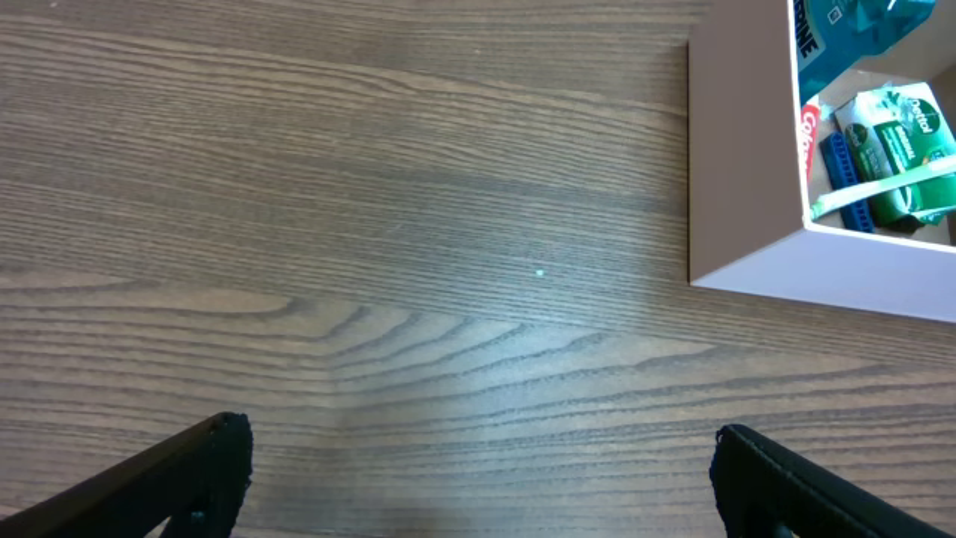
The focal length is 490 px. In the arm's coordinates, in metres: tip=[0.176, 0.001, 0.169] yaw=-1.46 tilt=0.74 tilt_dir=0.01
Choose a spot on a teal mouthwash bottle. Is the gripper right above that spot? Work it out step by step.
Teal mouthwash bottle: pixel (847, 29)
Where the gripper would land: (446, 420)
Gap right in the picture ≈ 0.176 m
Gap up in the picture ≈ 0.176 m
Picture right, in the arm's axes = (cos(yaw), sin(yaw)) = (cos(-1.46), sin(-1.46)) = (0.111, -0.994)
Picture up, in the arm's axes = (-sin(yaw), cos(yaw)) = (0.994, 0.111)
Move = gap right * picture right + gap up * picture up = 0.176 * (0.111, -0.994) + 0.176 * (0.994, 0.111) = (0.194, -0.155) m
Target = tip + move = (0.176, 0.001) + (0.194, -0.155) = (0.370, -0.154) m
Distance to move = sqrt(0.194^2 + (-0.155)^2) = 0.248 m
Lined up (within 0.02 m)? 0.248 >= 0.02, so no
